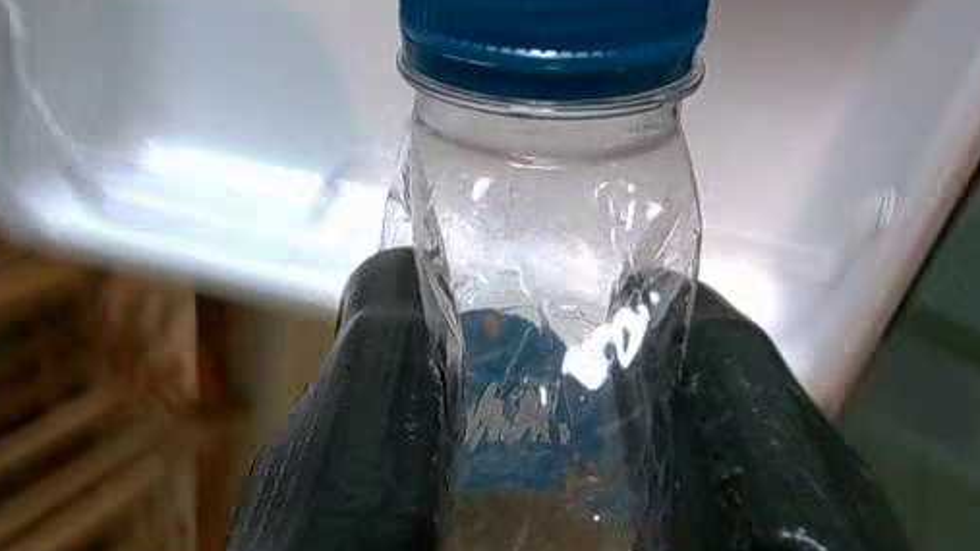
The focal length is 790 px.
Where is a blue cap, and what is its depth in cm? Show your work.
Location: (561, 6)
Endpoints: (401, 6), (706, 6)
Apparent size = 706 − 401 = 305 px
Physical size ≈ 2.7 cm
Depth = focal length × physical size ÷ apparent size = 790 × 2.7 ÷ 305 = 7.0 cm
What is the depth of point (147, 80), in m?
0.295
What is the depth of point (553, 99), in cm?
7.0
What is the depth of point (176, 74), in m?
0.294
